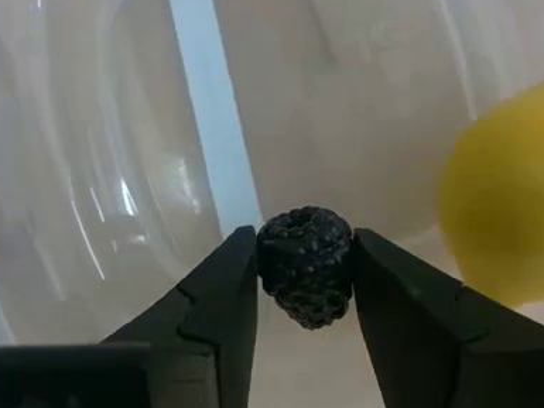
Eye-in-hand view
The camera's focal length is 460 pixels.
If a printed copy of the photo were rotated by 180 degrees once, where would the yellow lemon near (543, 196) be, left or right?
[1] left
[2] right
Answer:
[1] left
In a frame centered on the dark berry near (304, 264) with image x pointing right, is the x coordinate of the yellow lemon near (543, 196) negative or positive?
[1] positive
[2] negative
Answer:
[1] positive
